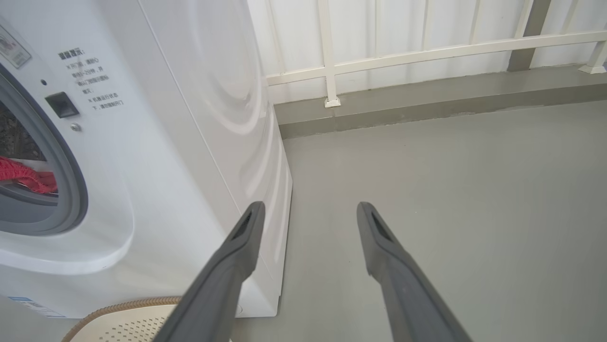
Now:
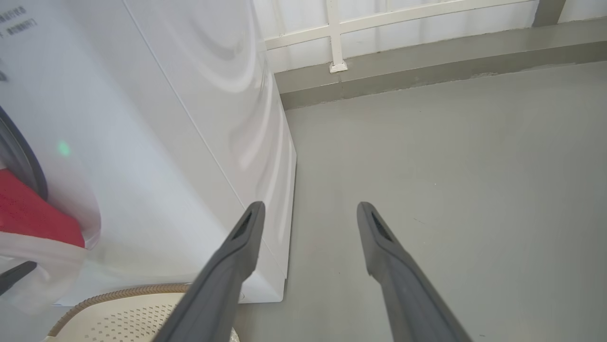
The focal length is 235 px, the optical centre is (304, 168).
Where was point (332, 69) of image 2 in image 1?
[326, 104]
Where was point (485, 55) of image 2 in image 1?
[463, 97]
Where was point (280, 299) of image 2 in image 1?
[274, 314]
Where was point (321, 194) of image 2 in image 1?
[314, 218]
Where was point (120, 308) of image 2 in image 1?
[127, 319]
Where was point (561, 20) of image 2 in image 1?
[532, 65]
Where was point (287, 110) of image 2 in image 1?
[285, 139]
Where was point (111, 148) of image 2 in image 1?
[154, 182]
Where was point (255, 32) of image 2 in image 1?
[261, 79]
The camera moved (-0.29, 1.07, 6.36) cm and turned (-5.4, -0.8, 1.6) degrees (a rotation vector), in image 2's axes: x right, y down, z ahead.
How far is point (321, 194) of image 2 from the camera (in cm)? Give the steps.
Match in image 1: (314, 218)
Lens distortion: small
With the camera's turn undone = (314, 218) rotated by (5.4, 0.8, -1.6) degrees = (318, 195)
Shift in x = 318 - 321 = -3 px, too small to triangulate
Estimated depth ≈ 56.3 cm
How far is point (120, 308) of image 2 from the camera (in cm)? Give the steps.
Match in image 1: (127, 319)
Lens distortion: too large to triangulate
Estimated depth ≈ 35.9 cm
